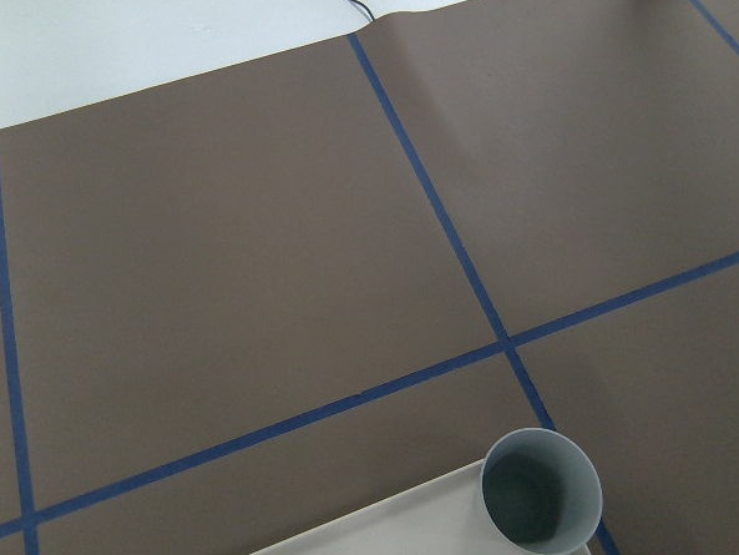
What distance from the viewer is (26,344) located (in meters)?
0.500

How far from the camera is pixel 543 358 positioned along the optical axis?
1.605ft

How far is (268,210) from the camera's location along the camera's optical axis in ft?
1.830

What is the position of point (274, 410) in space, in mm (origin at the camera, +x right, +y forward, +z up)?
(-77, 472, -109)

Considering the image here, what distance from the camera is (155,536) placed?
16.98 inches

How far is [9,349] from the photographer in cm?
49.8

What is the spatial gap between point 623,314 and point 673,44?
0.347 m

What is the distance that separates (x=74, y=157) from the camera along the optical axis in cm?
58.7

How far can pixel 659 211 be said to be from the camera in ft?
1.810

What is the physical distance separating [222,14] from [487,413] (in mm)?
674

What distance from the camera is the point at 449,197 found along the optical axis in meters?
0.561

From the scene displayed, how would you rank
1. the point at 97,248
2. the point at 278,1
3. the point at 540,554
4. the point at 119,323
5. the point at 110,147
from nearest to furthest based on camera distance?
the point at 540,554
the point at 119,323
the point at 97,248
the point at 110,147
the point at 278,1

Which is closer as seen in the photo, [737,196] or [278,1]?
[737,196]

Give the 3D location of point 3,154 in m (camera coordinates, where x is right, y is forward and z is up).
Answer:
(-0.374, 0.591, 0.126)

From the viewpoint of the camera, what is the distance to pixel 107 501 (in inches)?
17.42

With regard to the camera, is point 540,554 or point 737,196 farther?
point 737,196

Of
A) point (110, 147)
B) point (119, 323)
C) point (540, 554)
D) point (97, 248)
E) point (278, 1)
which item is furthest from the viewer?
point (278, 1)

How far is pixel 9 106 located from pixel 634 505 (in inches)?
33.04

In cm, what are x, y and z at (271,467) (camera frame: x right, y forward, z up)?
(-7.7, 45.3, -14.8)

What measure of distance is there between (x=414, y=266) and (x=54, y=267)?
331 millimetres

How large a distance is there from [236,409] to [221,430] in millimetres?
20

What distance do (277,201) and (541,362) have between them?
28.5 centimetres

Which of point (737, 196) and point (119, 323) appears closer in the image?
point (119, 323)
